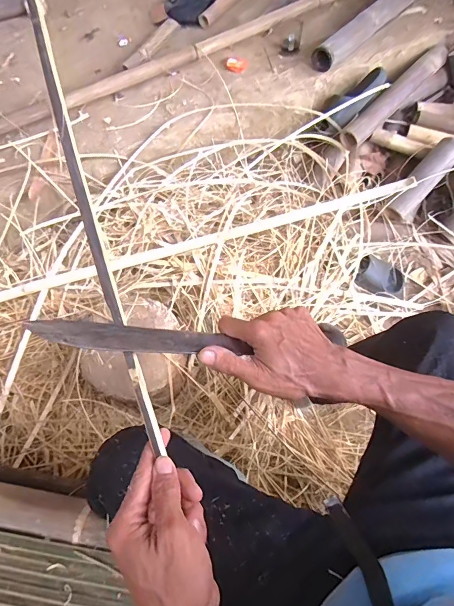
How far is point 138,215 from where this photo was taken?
3.603 ft

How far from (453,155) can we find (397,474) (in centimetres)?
100.3

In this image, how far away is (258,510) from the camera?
0.484 meters

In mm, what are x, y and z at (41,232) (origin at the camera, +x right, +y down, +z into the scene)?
(-536, -203, 1075)

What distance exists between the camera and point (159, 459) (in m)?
0.324

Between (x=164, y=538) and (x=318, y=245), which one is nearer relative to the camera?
(x=164, y=538)

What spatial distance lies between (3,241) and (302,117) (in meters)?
1.012

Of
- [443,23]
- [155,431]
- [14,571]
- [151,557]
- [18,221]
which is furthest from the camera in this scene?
[443,23]

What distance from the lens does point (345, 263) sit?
3.511 feet

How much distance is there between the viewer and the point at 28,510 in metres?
0.572

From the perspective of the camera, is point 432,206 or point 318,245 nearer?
point 318,245

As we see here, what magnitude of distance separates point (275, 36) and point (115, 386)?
120.3 centimetres

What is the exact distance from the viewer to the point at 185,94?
1.144 metres

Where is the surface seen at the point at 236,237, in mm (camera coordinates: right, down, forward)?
(28, -187, 1049)

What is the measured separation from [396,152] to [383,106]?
15.0 centimetres

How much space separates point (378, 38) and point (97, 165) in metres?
0.975

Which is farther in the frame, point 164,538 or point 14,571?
point 14,571

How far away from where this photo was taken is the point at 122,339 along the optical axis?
0.340m

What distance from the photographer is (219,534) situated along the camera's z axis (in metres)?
0.459

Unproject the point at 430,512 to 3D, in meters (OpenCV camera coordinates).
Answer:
(0.264, 0.271, 0.474)

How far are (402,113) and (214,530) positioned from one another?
1365 millimetres

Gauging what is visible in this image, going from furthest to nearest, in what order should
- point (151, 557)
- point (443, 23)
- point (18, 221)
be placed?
point (443, 23), point (18, 221), point (151, 557)

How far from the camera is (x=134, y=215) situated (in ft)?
3.607
